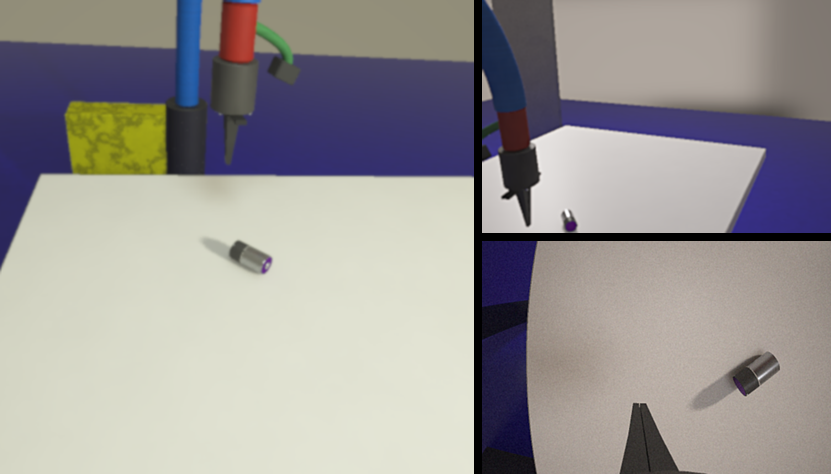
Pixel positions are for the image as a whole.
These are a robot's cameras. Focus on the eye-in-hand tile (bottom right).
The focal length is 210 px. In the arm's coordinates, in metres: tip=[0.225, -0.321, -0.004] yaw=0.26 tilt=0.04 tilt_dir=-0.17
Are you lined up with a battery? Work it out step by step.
Battery: at (756, 373)
Spot straight below the gripper: (631, 365)
Error right in the image ≈ 0.125 m
Error up in the image ≈ 0.003 m
Image right, in the arm's axes = (cos(yaw), sin(yaw)) = (cos(0.26), sin(0.26)) = (0.966, 0.257)
Image up, in the arm's axes = (-sin(yaw), cos(yaw)) = (-0.257, 0.966)
Move = error right · image right + error up · image up = 0.125 · (0.966, 0.257) + 0.003 · (-0.257, 0.966) = (0.120, 0.035) m
Goal = tip + move = (0.225, -0.321) + (0.120, 0.035) = (0.345, -0.286) m
Distance to move = √(0.120² + 0.035²) = 0.125 m
Lined up (within 0.02 m)? 0.125 ≥ 0.02, so no
